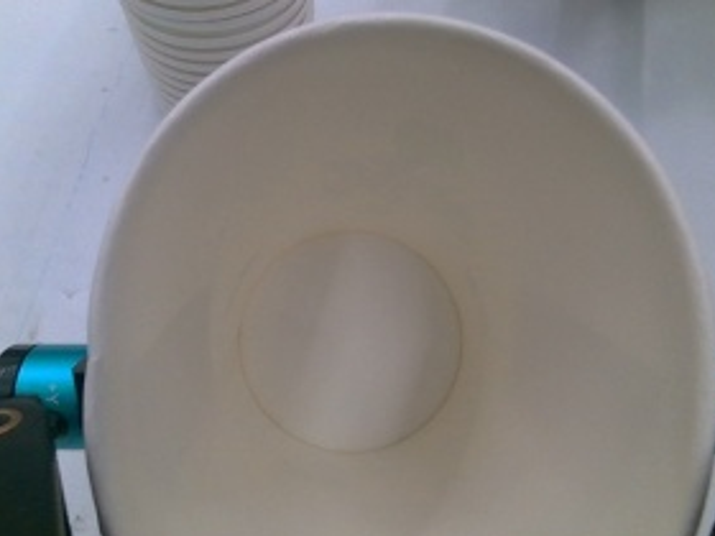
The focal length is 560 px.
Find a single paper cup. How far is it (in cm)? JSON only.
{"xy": [386, 345], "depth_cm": 12.0}
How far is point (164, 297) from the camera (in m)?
0.09
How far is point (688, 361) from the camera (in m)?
0.07
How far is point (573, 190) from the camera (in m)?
0.08
